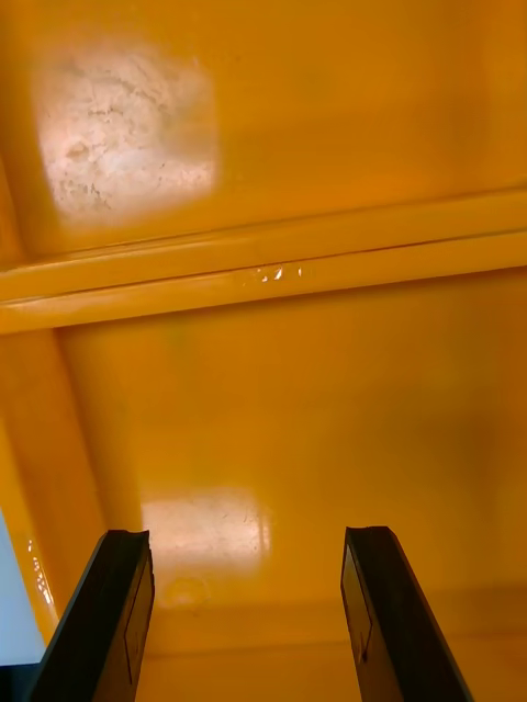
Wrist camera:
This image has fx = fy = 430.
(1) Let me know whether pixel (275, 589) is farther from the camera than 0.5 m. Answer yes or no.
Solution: No.
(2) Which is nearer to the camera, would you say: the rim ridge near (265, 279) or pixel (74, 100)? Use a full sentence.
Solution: Of pixel (74, 100) and the rim ridge near (265, 279), the one nearer the lens is the rim ridge near (265, 279).
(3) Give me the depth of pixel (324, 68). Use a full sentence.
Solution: Pixel (324, 68) lies at roughly 0.231 m from the camera.
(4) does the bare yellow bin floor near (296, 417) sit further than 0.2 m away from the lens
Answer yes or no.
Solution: Yes.
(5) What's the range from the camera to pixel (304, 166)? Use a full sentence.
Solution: From where the picture was taken, pixel (304, 166) is about 0.243 m away.
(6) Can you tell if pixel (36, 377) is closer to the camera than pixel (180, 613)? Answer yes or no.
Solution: Yes.
